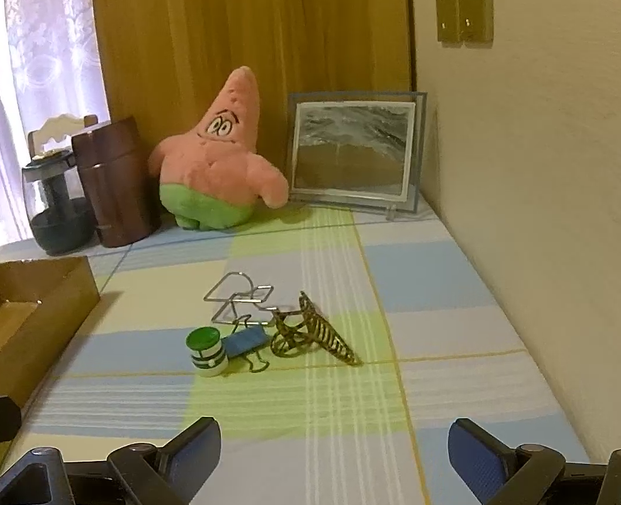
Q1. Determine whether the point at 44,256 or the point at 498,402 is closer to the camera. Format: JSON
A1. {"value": "point at 498,402"}

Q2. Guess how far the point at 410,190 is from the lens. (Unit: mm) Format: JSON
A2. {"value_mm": 598}

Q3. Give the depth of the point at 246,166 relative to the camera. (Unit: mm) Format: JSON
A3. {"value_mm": 608}

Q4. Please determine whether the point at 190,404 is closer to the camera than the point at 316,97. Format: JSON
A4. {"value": true}

